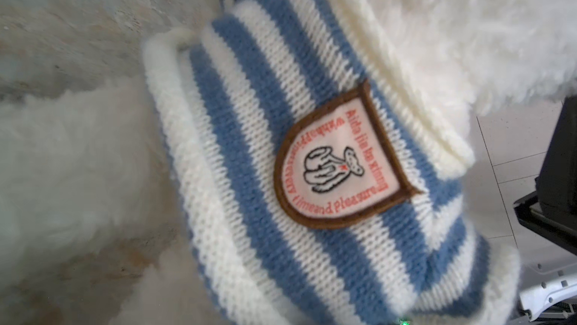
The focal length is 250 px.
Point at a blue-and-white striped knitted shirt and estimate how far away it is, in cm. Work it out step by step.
Position in the image: (278, 304)
Edges: (183, 208), (419, 101)
Span in pixels = √((419 − 183)² + (208 − 101)²) = 259 px
Physical span ≈ 6.2 cm
Distance from the camera = focal length × physical span ÷ span in pixels = 250 × 6.2 ÷ 259 = 6.0 cm
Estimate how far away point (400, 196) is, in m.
0.061
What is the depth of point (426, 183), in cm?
6.1
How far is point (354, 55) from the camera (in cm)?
6.2
